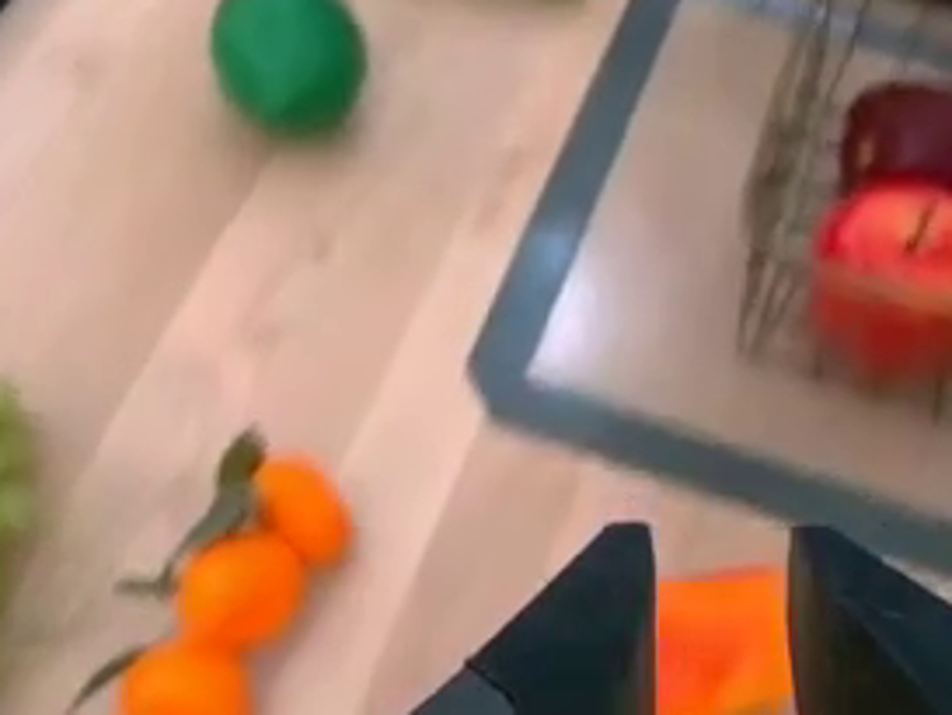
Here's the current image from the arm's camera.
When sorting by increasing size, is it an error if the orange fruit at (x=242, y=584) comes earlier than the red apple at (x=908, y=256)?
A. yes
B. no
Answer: B
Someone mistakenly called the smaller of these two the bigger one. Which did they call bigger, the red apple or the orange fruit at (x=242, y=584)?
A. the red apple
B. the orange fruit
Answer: B
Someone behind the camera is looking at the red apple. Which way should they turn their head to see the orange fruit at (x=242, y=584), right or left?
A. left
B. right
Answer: A
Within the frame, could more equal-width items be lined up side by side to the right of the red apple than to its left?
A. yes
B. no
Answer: B
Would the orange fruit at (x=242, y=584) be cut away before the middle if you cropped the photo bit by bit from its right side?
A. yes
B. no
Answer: B
